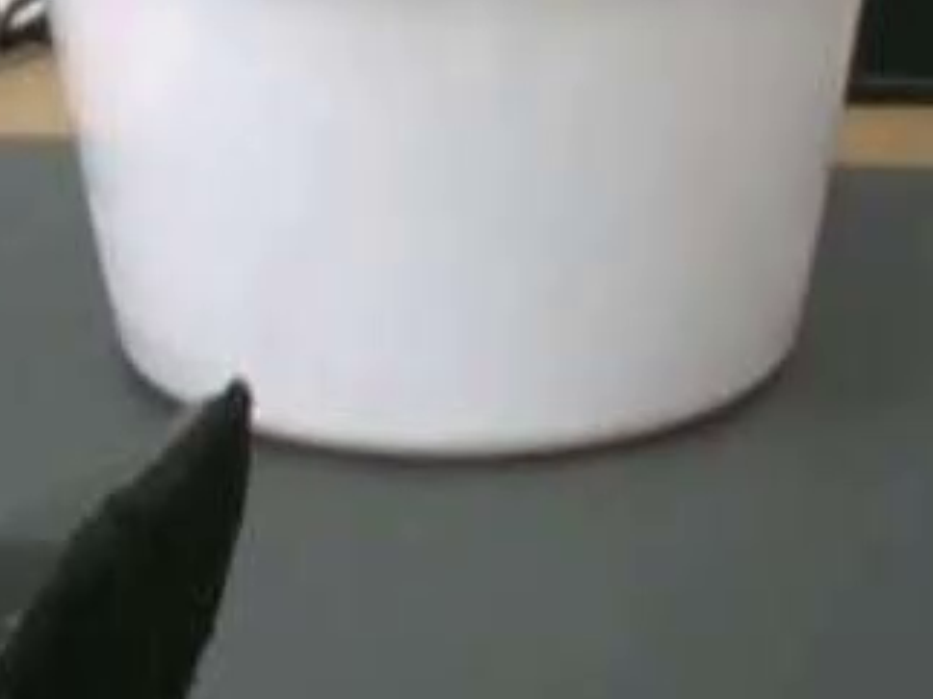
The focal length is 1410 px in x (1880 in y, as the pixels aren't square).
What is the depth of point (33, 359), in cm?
37.7
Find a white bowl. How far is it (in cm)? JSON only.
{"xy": [460, 157], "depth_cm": 30.1}
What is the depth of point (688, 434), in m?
0.355
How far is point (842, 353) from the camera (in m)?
0.410
